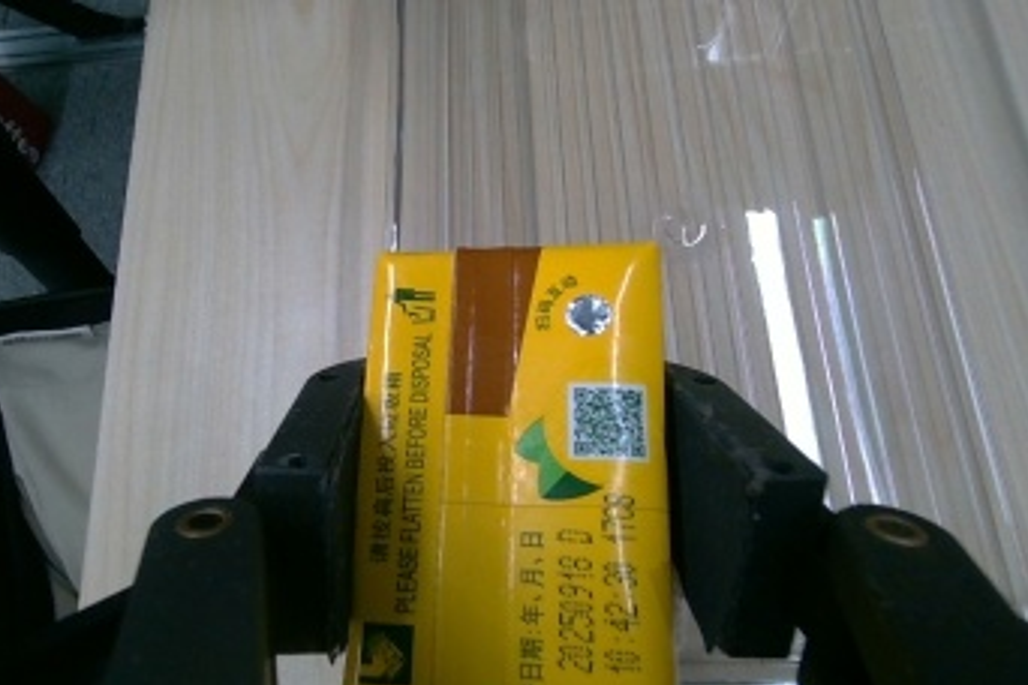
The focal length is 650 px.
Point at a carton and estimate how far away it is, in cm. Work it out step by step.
Position in the image: (515, 482)
Opposite edges: (359, 482), (665, 482)
Span in pixels = 665 - 359 = 306 px
Actual span ≈ 3.3 cm
Depth = focal length · actual span / span in pixels = 650 · 3.3 / 306 = 7.0 cm
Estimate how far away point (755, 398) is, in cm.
19.1
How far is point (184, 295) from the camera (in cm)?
22.8
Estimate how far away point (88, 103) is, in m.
1.108
